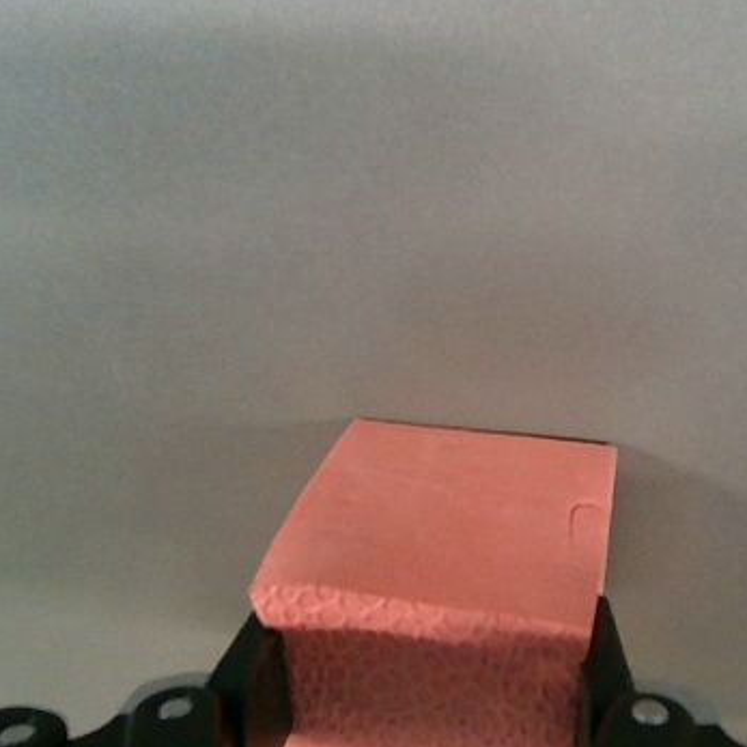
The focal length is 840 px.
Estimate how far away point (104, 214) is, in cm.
17.9
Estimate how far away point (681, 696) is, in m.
0.198
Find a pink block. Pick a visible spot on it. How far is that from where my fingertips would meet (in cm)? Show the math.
Where the fingertips would meet: at (434, 662), depth ≈ 16.4 cm
Pink block: at (429, 580), depth ≈ 14.1 cm
Forward = object depth - fingertip depth = 14.1 - 16.4 = -2.3 cm
Right of the fingertips ≈ 0.1 cm
Down from the fingertips ≈ -2.3 cm
Straight-line distance = √(forward² + right² + down²) = √((-2.3)² + 0.1² + (-2.3)²) = 3.3 cm
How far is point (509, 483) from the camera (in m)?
0.167
